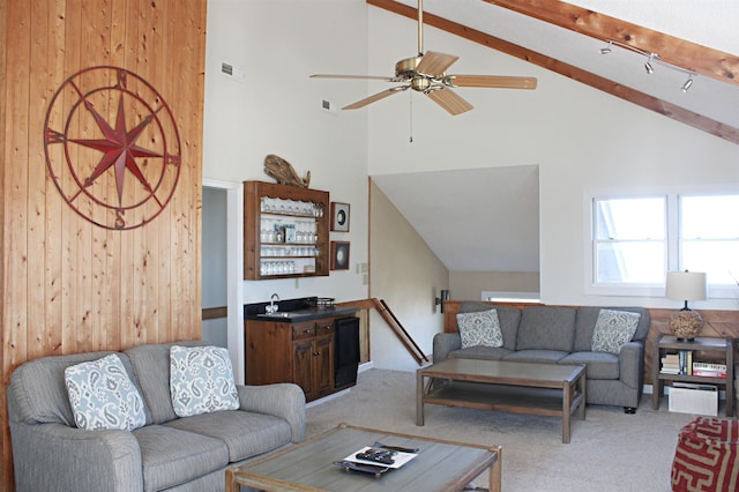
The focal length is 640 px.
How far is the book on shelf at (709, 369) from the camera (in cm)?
587.9
